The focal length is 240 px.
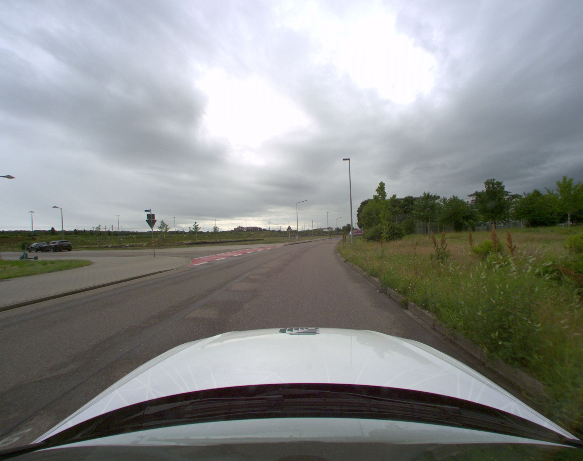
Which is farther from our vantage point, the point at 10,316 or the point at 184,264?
the point at 184,264

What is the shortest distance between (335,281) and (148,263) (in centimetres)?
1071

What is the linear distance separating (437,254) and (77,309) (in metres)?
10.1

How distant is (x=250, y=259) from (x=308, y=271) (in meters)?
5.73

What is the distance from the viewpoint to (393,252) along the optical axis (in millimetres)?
10824

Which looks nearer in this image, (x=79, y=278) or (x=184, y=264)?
(x=79, y=278)

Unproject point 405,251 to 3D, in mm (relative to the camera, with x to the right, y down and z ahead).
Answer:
(5097, 918, 10786)

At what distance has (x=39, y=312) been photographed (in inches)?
191

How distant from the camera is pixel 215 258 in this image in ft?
51.3

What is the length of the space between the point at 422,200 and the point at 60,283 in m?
29.3

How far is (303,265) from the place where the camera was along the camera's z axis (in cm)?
1099

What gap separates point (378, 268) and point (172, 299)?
18.8 ft

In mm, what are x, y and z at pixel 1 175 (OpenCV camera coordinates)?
(-25245, -4736, 21807)

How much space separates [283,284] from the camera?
6996 millimetres

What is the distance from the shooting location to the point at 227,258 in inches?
597

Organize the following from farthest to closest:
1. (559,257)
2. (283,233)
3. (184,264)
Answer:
(283,233), (184,264), (559,257)

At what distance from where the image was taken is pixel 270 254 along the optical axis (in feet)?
60.0

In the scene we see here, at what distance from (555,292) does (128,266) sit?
573 inches

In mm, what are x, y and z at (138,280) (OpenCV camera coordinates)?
(-5118, 1665, 8237)

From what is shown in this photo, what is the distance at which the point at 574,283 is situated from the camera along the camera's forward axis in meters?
3.92

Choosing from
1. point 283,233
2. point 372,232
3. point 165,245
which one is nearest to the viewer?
point 372,232

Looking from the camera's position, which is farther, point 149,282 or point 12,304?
point 149,282

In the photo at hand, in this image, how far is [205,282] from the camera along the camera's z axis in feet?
24.6
